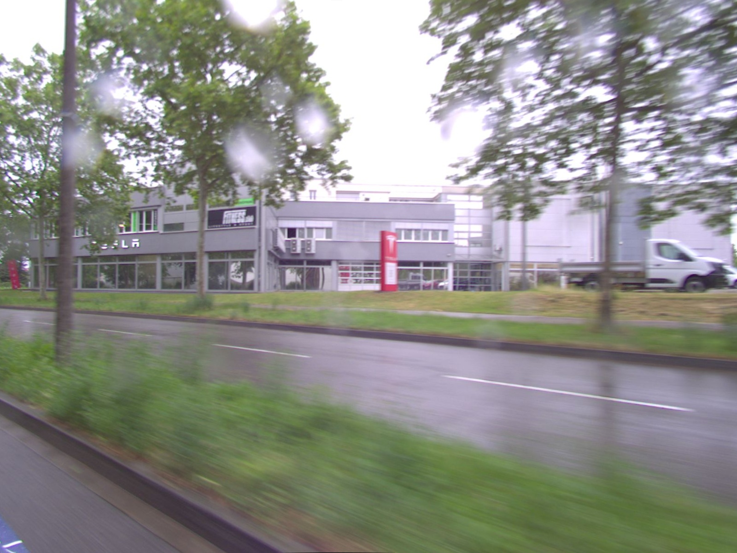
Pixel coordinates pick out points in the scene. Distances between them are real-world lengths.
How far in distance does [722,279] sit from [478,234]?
29249mm

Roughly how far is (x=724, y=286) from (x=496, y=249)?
2751 cm

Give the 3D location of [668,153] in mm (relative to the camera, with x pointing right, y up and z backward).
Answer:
(8048, 3227, -12898)

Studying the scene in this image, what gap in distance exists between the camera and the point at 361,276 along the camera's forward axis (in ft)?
142

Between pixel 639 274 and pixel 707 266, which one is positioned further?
pixel 639 274

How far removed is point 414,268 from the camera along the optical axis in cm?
4348

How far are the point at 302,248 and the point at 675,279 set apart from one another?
29.5m

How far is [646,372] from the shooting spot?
8406 mm

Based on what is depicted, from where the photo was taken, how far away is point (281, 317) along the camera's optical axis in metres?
14.9

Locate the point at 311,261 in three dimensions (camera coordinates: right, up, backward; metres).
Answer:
(-5.34, 1.40, -42.37)

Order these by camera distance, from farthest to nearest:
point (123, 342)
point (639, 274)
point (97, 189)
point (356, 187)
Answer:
point (356, 187), point (97, 189), point (639, 274), point (123, 342)

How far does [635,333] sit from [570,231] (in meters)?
38.0

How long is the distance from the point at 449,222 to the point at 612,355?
1413 inches

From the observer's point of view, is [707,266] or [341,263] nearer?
[707,266]

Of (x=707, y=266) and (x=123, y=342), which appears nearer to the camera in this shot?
(x=123, y=342)

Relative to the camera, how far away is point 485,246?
49253mm

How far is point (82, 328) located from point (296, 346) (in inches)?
362

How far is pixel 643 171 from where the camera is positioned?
41.0ft

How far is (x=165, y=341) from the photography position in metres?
11.5

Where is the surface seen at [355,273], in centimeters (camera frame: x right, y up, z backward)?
(-122, 27, -4326)

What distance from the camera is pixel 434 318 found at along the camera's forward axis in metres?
13.7

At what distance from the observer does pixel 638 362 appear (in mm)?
8265

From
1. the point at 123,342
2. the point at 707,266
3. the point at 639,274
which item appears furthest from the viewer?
the point at 639,274
